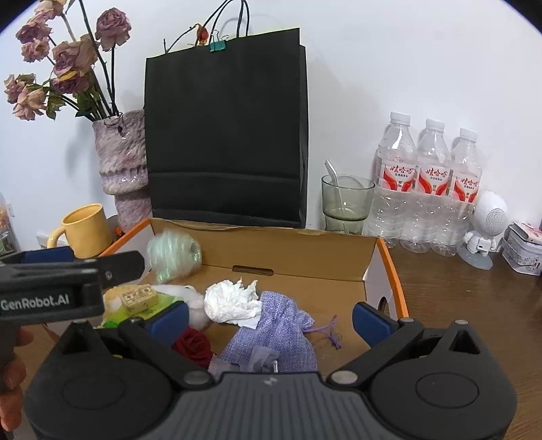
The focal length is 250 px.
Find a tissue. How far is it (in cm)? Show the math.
Location: (234, 301)
Opposite edges: (203, 302), (262, 305)
Size in the image = sqrt((262 - 203)**2 + (305 - 302)**2) = 59 px
Physical size ~ 6.0 cm
Depth = focal length * physical size / size in the image = 250 * 6.0 / 59 = 25.4 cm
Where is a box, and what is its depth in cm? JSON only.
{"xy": [390, 269], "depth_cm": 23.5}
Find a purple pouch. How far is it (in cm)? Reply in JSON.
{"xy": [274, 330], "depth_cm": 23.1}
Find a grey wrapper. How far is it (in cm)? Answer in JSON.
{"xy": [257, 360], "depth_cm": 20.6}
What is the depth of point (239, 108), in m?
0.298
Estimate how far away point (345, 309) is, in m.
0.287
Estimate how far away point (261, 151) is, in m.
0.316
